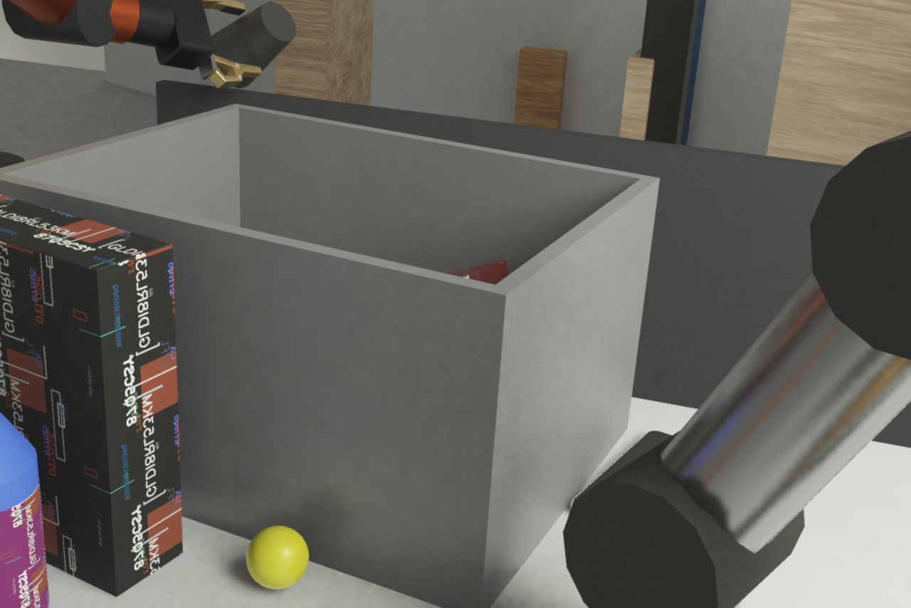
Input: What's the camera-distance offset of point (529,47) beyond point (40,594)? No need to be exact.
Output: About 129 in
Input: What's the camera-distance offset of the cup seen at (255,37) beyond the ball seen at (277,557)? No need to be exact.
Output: About 23 in
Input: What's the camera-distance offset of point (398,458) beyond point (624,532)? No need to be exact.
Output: About 5 in
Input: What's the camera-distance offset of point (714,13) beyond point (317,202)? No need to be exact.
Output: About 99 in
